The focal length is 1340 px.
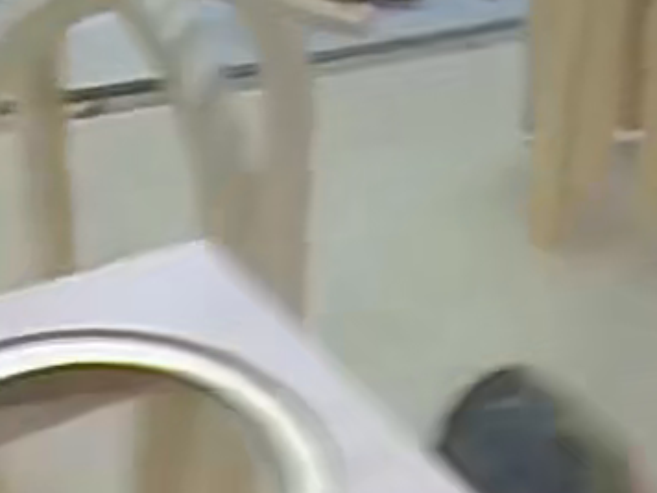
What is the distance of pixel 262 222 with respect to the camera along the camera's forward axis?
0.55 m

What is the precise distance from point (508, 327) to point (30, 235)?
240 millimetres

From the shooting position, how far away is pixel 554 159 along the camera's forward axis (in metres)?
0.71

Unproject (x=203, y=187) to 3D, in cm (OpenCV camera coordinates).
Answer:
(-3.9, -1.9, 43.8)

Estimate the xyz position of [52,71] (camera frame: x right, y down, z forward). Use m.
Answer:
(-0.107, -0.069, 0.538)

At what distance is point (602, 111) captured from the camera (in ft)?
2.18

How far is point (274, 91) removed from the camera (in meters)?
0.54

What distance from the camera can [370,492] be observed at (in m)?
0.28

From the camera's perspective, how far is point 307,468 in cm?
28.0

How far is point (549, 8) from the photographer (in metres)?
0.67

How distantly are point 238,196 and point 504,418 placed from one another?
0.11 m

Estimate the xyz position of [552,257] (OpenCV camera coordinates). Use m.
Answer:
(0.121, 0.006, 0.714)

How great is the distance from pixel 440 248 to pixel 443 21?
11.32 inches

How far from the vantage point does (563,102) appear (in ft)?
2.23

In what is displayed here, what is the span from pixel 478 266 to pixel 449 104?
0.13 metres

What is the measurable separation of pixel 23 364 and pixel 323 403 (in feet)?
0.21

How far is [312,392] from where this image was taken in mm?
298

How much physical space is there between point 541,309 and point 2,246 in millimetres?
267
